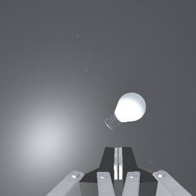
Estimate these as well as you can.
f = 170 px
How far should the hand move laterally to line up with the bulb at (127, 110)? Round it. Roughly 1 centimetre right.
how much further does the gripper need to advance to be level with the bulb at (127, 110)
Round it. Approximately 8 centimetres.
